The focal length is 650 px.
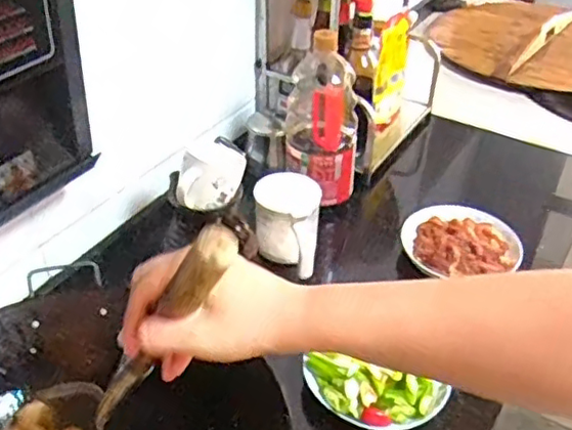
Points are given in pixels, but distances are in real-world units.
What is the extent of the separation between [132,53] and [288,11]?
0.78 m

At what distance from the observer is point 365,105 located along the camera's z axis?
3.500ft

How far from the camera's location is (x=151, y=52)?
68.47 inches

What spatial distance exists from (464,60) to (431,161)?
12.35 inches

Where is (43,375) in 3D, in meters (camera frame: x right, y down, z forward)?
(-0.249, 0.165, 0.667)

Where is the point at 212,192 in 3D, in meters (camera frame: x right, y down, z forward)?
(-0.094, -0.028, 0.828)

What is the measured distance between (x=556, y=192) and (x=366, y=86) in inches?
19.02

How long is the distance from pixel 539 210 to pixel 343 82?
609 millimetres

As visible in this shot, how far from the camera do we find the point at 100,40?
66.53 inches

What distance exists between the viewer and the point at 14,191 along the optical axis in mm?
694

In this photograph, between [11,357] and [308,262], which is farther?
[308,262]

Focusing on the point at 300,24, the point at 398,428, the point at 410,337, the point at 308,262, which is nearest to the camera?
the point at 410,337

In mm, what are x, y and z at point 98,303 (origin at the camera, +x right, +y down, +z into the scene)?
(-200, 95, 693)

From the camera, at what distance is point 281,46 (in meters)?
1.12

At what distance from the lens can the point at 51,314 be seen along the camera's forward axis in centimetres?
67.6

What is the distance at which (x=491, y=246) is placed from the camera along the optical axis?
97.7 centimetres

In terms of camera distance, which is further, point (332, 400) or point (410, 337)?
point (332, 400)

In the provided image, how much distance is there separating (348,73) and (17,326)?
578mm

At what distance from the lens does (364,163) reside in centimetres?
114.2

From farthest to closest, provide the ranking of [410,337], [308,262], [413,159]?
[413,159], [308,262], [410,337]

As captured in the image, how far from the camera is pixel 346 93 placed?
979mm

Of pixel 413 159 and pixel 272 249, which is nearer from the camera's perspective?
pixel 272 249

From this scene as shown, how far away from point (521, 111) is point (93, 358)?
1.05 metres
